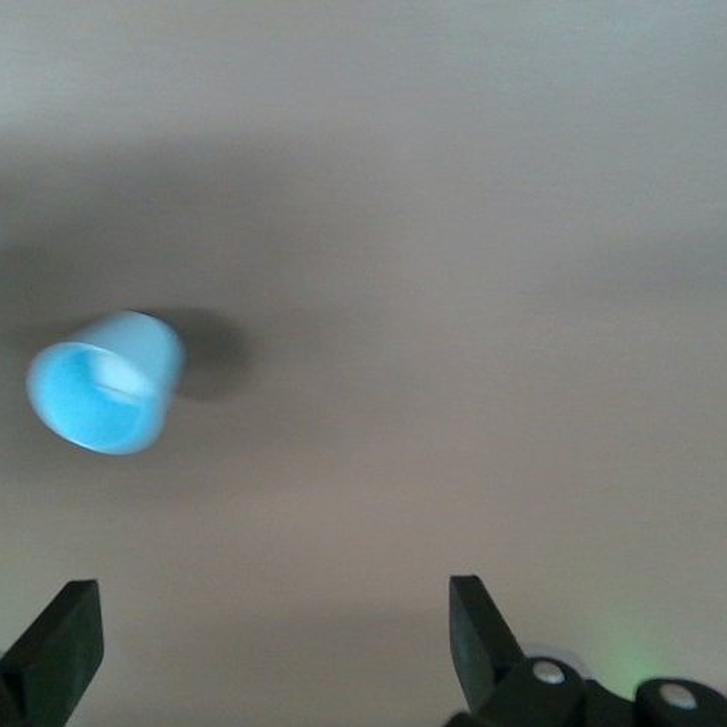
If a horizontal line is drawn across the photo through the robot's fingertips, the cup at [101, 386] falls above it.
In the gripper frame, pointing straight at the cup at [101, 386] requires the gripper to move up.
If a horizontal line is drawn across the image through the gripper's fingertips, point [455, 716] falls below it.
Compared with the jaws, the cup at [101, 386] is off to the left.
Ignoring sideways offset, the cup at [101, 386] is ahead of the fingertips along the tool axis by 24 cm.
